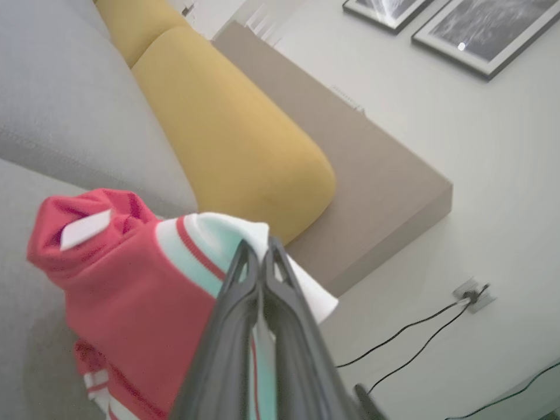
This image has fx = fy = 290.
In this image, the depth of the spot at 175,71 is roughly 1.064 meters.
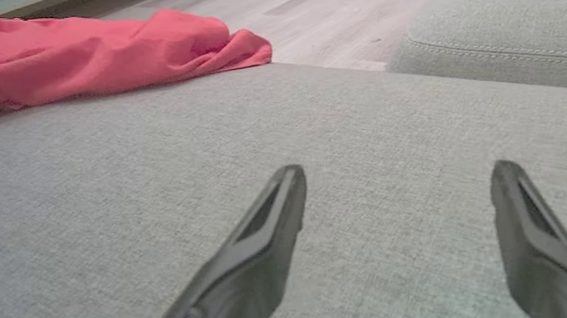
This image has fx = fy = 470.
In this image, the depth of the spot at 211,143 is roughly 0.259 meters.
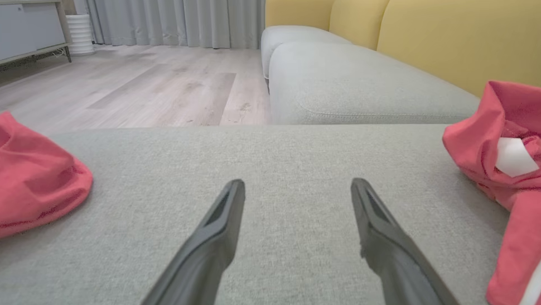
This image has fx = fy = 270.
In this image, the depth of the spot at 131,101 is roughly 1.692 meters.
